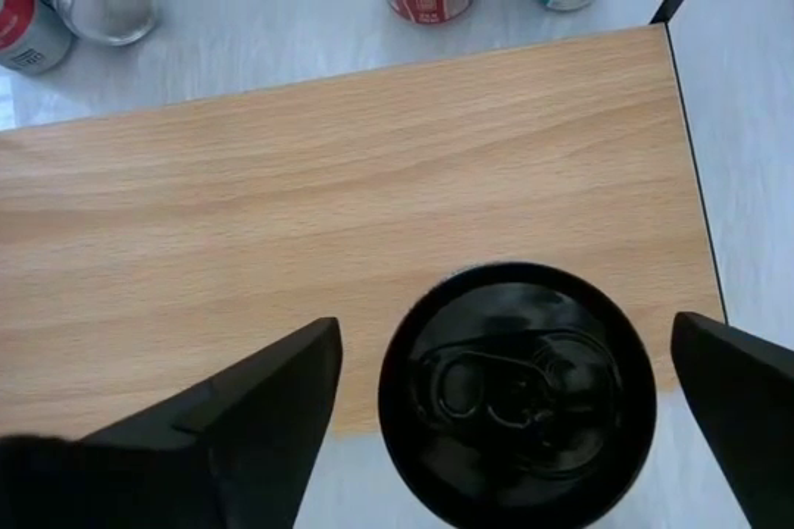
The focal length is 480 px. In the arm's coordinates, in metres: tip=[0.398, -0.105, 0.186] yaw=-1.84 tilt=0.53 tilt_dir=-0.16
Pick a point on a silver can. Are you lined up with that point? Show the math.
Silver can: at (31, 37)
Where the gripper would land: (507, 346)
Error right in the image ~ -0.286 m
Error up in the image ~ 0.188 m
Image right, in the arm's axes = (cos(yaw), sin(yaw)) = (cos(-1.84), sin(-1.84)) = (-0.266, -0.964)
Image up, in the arm's axes = (-sin(yaw), cos(yaw)) = (0.964, -0.266)
Move = error right * image right + error up * image up = -0.286 * (-0.266, -0.964) + 0.188 * (0.964, -0.266) = (0.257, 0.226) m
New position = tip + move = (0.398, -0.105) + (0.257, 0.226) = (0.655, 0.121) m
Length of the move = sqrt(0.257**2 + 0.226**2) = 0.342 m
Lined up (within 0.02 m)? 0.342 >= 0.02, so no
